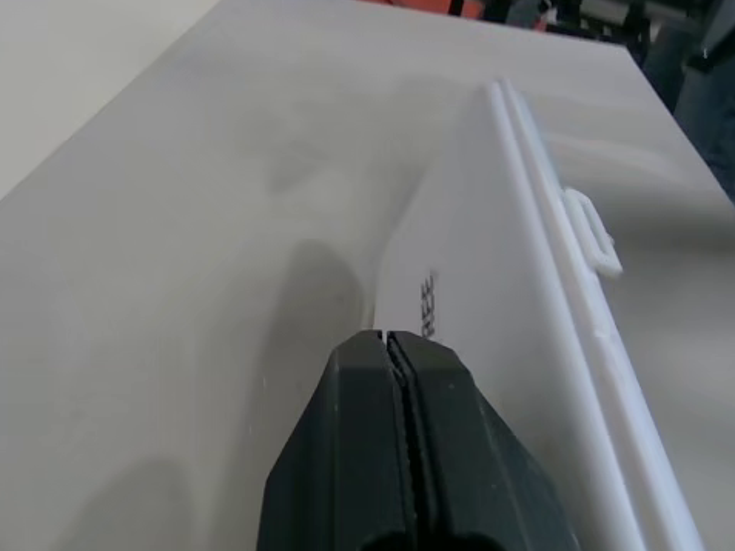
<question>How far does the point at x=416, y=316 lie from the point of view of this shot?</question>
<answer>16.7cm from the camera.</answer>
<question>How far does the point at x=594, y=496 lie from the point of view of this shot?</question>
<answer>7.7cm from the camera.</answer>
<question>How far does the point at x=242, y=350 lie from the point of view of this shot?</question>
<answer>20.3cm from the camera.</answer>
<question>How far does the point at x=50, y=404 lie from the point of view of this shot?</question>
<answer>17.3cm from the camera.</answer>
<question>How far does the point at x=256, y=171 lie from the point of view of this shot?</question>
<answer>30.2cm from the camera.</answer>
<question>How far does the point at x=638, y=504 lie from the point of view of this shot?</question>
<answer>7.6cm from the camera.</answer>
